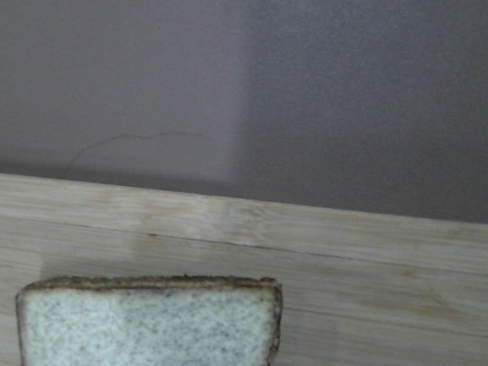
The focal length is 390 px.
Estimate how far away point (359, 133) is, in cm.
16.5
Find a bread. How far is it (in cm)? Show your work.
Position in the image: (139, 341)
Edges: (19, 341), (278, 341)
Apparent size = 278 - 19 = 259 px
Real size ~ 9.6 cm
Depth = focal length * real size / apparent size = 390 * 9.6 / 259 = 14.5 cm
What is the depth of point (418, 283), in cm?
14.6
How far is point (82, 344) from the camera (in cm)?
14.2
